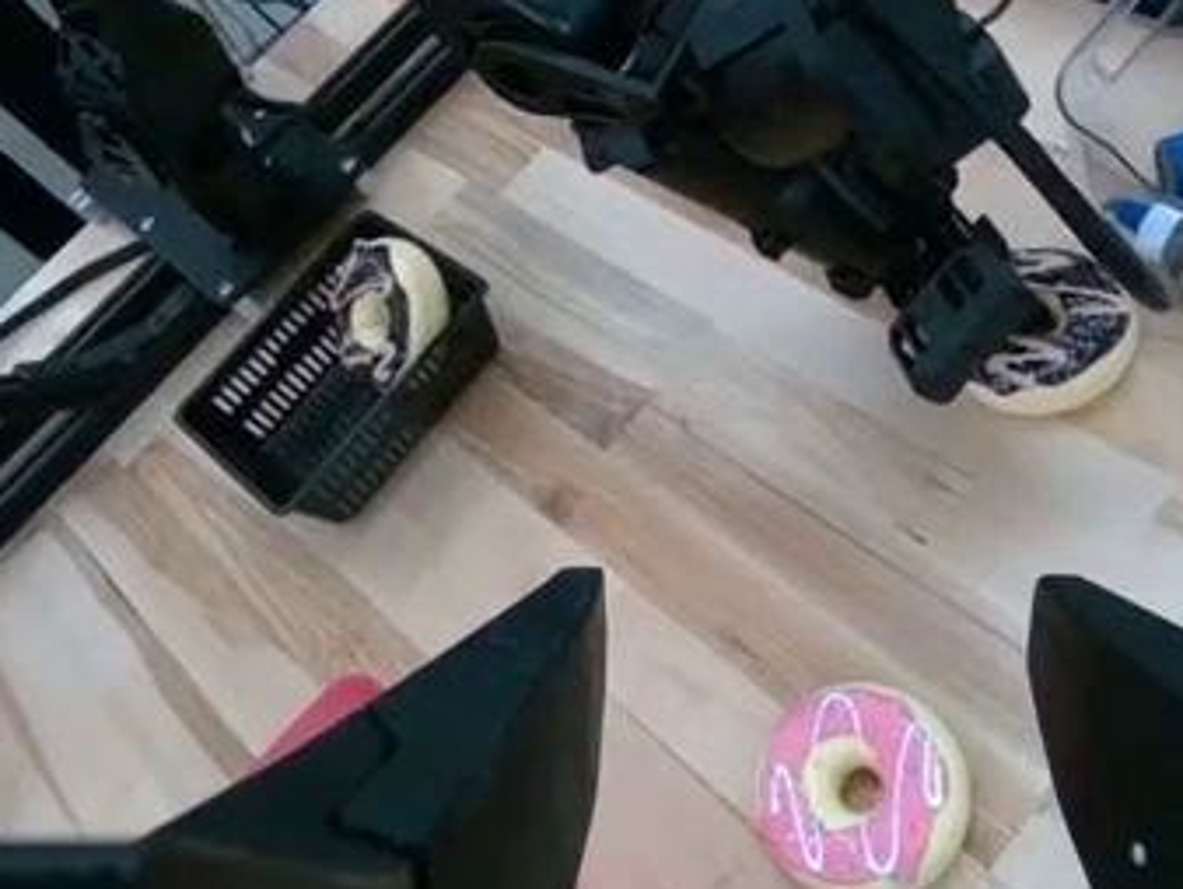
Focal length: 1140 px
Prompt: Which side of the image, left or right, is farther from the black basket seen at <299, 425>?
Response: right

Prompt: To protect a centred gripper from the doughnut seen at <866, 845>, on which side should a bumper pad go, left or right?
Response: right

